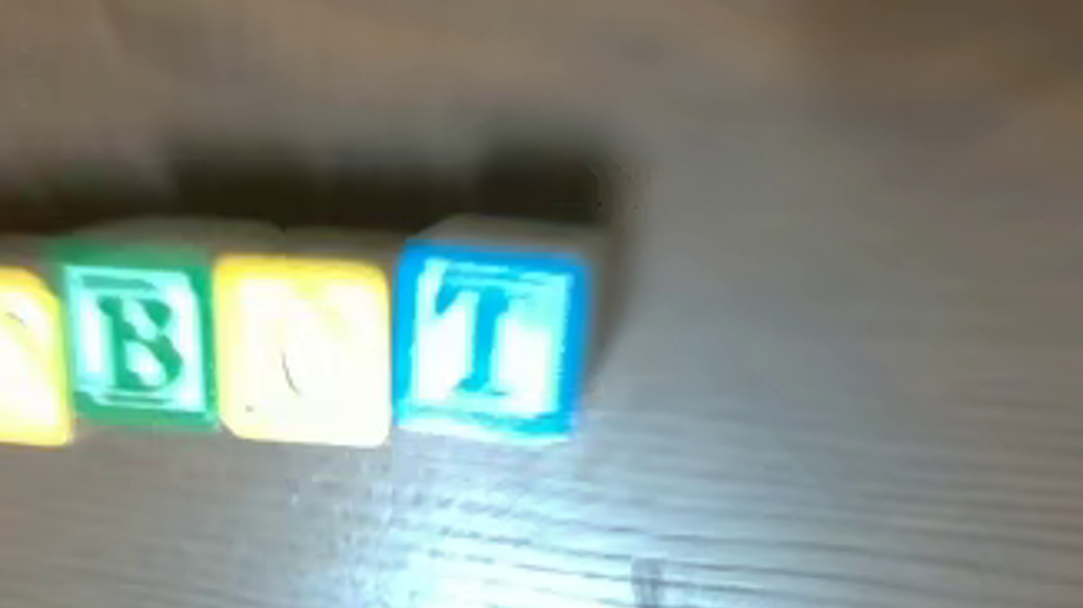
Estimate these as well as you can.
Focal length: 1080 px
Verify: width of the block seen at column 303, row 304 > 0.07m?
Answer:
Nope.
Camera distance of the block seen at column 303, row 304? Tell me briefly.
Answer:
The range from the camera to the block seen at column 303, row 304 is 0.193m.
